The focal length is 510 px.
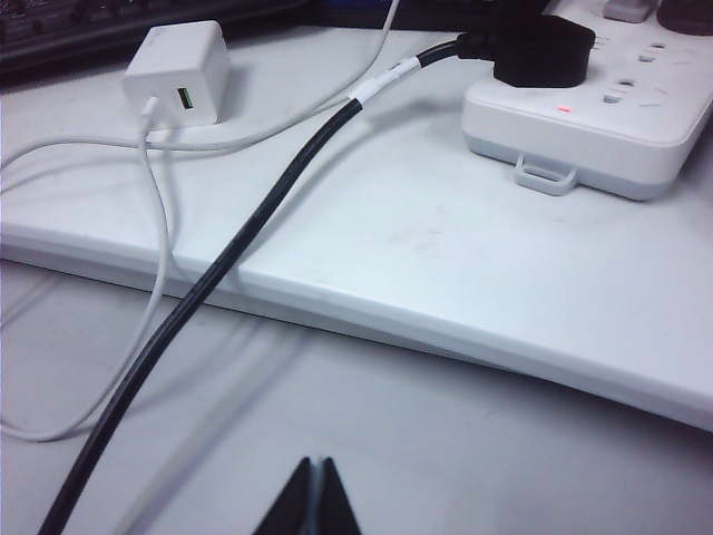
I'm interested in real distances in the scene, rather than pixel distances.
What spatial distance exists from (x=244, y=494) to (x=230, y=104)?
0.696ft

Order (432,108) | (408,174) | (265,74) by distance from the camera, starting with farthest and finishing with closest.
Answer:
1. (265,74)
2. (432,108)
3. (408,174)

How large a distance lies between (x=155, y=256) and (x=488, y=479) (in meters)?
0.158

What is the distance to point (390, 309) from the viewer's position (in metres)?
0.178

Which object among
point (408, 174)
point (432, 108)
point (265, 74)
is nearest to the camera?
point (408, 174)

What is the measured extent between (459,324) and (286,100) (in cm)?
18.5

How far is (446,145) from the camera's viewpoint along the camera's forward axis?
0.799ft

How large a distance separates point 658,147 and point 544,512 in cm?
13.3

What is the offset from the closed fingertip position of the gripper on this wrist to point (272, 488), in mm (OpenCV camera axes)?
(-24, 45, 91)

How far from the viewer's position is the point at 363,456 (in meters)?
0.192

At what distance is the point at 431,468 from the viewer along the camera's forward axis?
0.610ft

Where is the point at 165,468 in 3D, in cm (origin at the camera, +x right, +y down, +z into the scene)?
(-7.6, 7.8, 19.6)

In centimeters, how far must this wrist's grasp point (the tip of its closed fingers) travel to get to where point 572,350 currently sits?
9.7

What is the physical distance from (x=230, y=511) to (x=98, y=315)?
0.418ft

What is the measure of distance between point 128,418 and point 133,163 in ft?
0.421

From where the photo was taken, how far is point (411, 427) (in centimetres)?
19.8

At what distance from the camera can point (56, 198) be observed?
0.246 metres

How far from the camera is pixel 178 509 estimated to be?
18.4 centimetres

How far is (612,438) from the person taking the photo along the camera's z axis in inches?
7.37

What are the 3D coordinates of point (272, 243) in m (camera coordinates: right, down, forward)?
(-0.037, -0.009, 0.207)

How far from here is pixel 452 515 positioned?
174 mm

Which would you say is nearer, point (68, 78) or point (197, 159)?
point (197, 159)

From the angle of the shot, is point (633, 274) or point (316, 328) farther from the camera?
point (316, 328)

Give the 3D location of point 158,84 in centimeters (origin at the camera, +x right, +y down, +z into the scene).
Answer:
(-10.6, -9.5, 26.5)

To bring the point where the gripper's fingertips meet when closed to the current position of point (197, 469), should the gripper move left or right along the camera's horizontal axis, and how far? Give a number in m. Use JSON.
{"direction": "left", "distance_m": 0.054}

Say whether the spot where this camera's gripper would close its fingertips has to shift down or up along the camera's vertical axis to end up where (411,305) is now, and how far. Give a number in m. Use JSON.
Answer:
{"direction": "up", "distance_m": 0.023}

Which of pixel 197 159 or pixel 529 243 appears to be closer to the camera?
pixel 529 243
